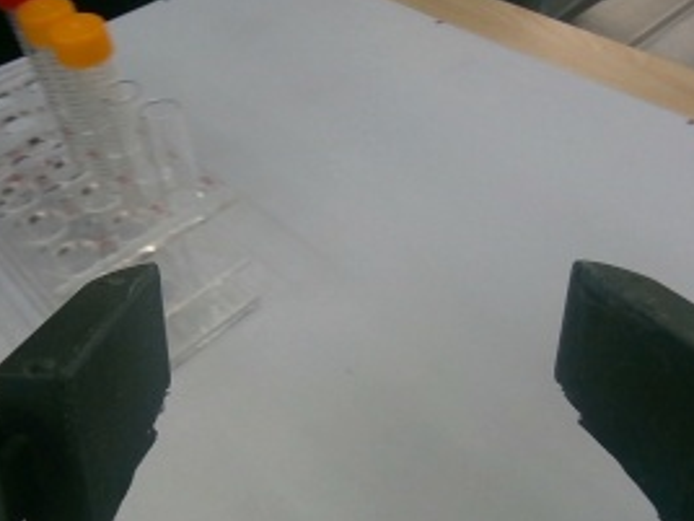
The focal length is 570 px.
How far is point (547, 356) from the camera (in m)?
0.25
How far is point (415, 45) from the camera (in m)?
0.42
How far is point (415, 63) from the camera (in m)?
0.41
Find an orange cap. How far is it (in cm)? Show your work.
Pixel: (81, 42)
Opposite edges: (55, 49), (107, 32)
Span in the image = √((107 - 55)² + (49 - 32)²) = 55 px
Real span ≈ 1.9 cm
Depth = focal length · real span / span in the image = 570 · 1.9 / 55 = 19.7 cm
